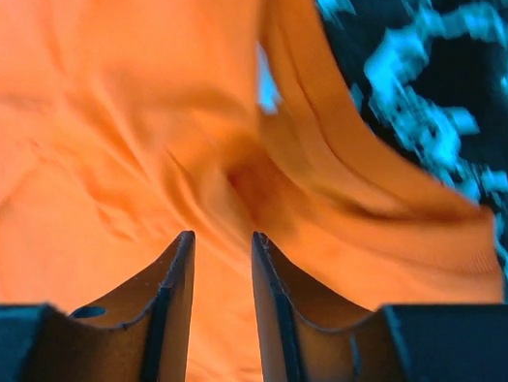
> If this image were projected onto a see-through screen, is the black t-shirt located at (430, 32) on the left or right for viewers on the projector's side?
right
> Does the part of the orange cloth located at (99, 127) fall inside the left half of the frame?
yes
